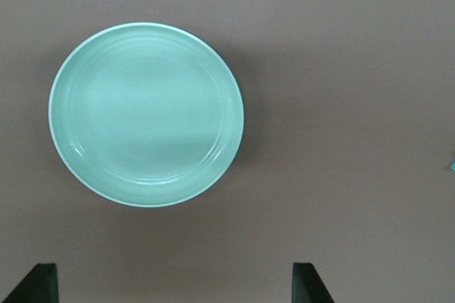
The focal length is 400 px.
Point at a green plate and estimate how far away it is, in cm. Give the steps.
Location: (147, 108)
Edge pixels: (49, 114), (242, 114)
Apparent span = 242 − 49 = 193 px
Real span ≈ 19.6 cm
Depth = focal length × real span / apparent span = 400 × 19.6 / 193 = 40.6 cm
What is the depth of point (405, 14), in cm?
41.1
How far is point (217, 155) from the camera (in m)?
0.432
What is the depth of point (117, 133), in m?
0.433
